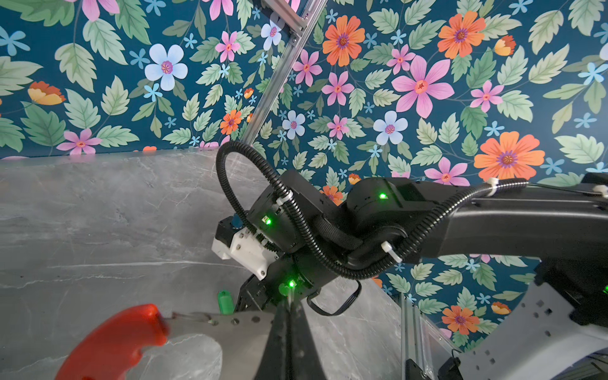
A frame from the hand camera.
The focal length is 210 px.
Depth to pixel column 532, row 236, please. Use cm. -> Somewhere near 17.9 centimetres.
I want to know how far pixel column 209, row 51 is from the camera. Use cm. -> I'd say 48.0 centimetres.
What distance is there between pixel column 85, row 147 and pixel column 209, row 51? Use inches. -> It's about 12.2 inches.
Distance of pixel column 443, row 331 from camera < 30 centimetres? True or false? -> False
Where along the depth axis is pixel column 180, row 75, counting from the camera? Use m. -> Looks like 0.463 metres.
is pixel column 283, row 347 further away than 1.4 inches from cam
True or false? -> True
